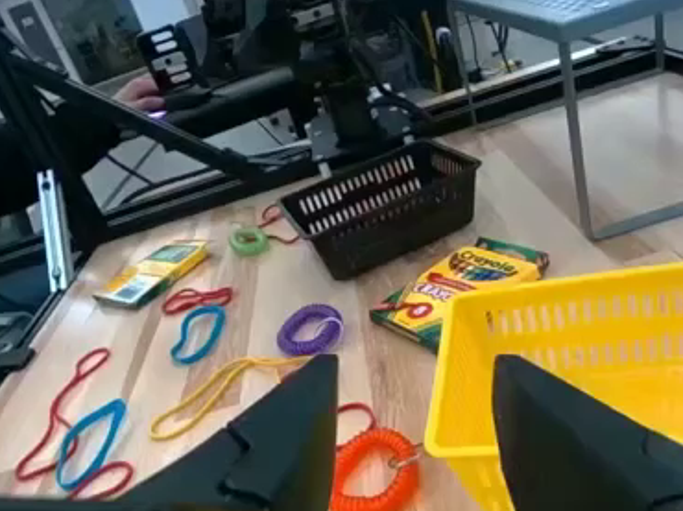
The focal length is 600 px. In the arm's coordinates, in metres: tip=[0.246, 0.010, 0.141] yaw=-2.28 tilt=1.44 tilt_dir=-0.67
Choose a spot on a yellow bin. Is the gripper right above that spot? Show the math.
Yellow bin: at (654, 375)
Going straight down, the gripper lands: below the picture
Offset right in the picture ≈ 0.099 m
Offset up in the picture ≈ 0.156 m
Picture right, in the arm's axes = (cos(yaw), sin(yaw)) = (cos(-2.28), sin(-2.28)) = (-0.651, -0.759)
Picture up, in the arm's axes = (-sin(yaw), cos(yaw)) = (0.759, -0.651)
Move = offset right · picture right + offset up · picture up = 0.099 · (-0.651, -0.759) + 0.156 · (0.759, -0.651) = (0.054, -0.177) m
Target = tip + move = (0.246, 0.010) + (0.054, -0.177) = (0.300, -0.167) m
Distance to move = √(0.054² + (-0.177)²) = 0.185 m
Lined up (within 0.02 m)? 0.185 ≥ 0.02, so no
